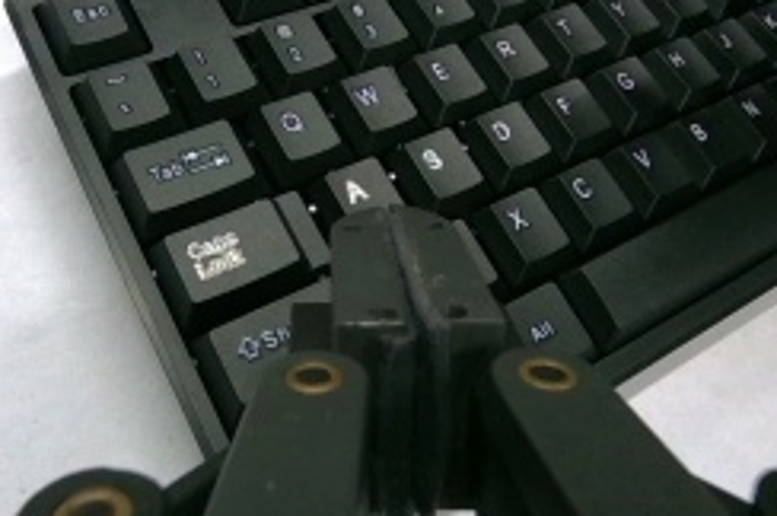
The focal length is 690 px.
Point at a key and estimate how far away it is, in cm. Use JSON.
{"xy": [183, 176], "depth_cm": 13.1}
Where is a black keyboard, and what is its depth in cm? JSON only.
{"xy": [498, 52], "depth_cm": 16.0}
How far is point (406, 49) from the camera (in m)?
0.16
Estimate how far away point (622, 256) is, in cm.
14.3
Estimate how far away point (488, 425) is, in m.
0.07
